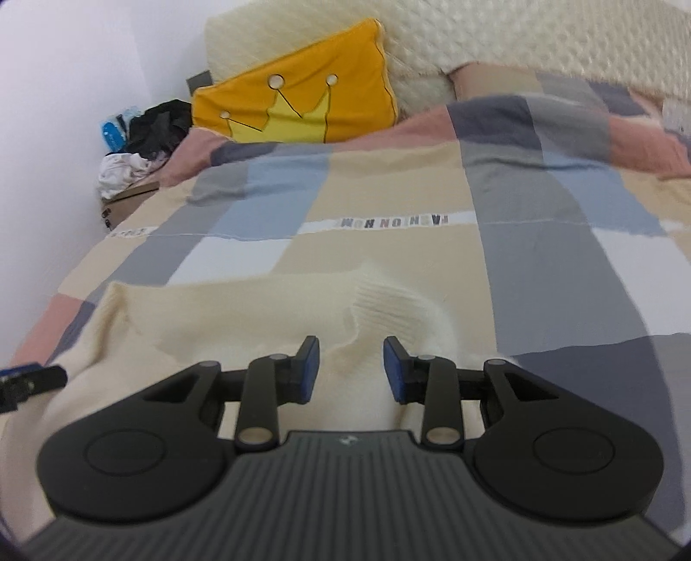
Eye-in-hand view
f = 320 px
how far away is the spot at pixel (x=359, y=334) from the camera in this shot
A. 127 millimetres
B. 216 millimetres
B
how far away is the spot at pixel (x=258, y=56) from the camera in this shot
A. 1519 millimetres
B. 477 millimetres
C. 268 millimetres
D. 851 millimetres
D
how far away is the spot at pixel (x=439, y=297) from the camera in this shot
A. 201 millimetres
B. 300 millimetres
C. 448 millimetres
D. 667 millimetres
B
how far away is the spot at pixel (x=453, y=159) from the camera in this shot
A. 987 millimetres
B. 528 millimetres
B
how far away is the spot at pixel (x=540, y=335) from the camera in this shot
A. 238 millimetres
B. 524 millimetres
C. 354 millimetres
A
how far away is the spot at pixel (x=356, y=242) from the camera in this shot
A. 205 millimetres
B. 783 millimetres
C. 105 millimetres
D. 401 millimetres
D
Depth estimate for the spot at pixel (x=148, y=99), please.
A. 1155 millimetres
B. 2281 millimetres
A
Find the real distance, not the image one, between the spot at pixel (x=148, y=99) and the spot at pixel (x=359, y=334).
A. 998 millimetres
B. 2563 millimetres
C. 1600 millimetres
D. 4107 millimetres
C
